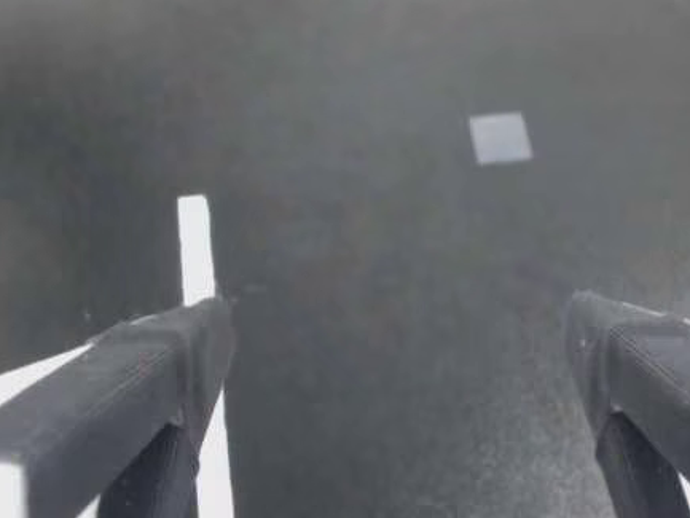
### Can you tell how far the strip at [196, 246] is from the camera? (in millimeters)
299 millimeters

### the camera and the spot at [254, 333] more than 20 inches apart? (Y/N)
N

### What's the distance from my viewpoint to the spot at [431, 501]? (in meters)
0.274 meters

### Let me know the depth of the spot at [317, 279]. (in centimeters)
29.6 centimeters

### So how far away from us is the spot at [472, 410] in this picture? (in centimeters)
28.3 centimeters

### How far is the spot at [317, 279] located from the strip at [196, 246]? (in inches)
1.4 inches

